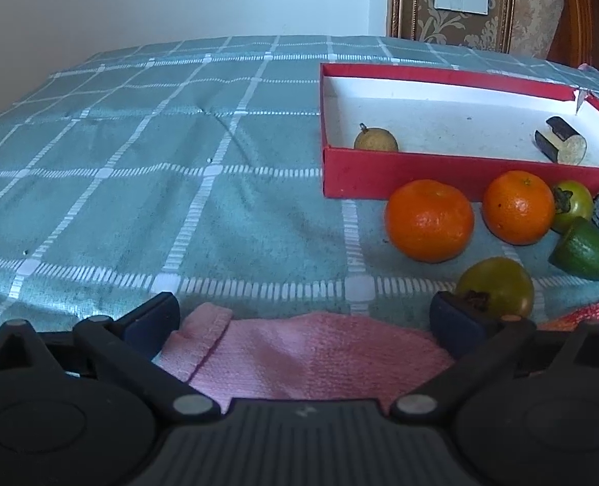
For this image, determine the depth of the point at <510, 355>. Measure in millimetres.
~77 millimetres.

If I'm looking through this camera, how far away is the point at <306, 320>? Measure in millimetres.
~138 millimetres.

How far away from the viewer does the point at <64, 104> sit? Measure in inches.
~14.9 inches.

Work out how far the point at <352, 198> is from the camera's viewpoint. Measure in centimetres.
~22.7 centimetres.

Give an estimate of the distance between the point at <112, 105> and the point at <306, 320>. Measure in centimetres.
~35.1 centimetres.

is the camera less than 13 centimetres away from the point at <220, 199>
No.

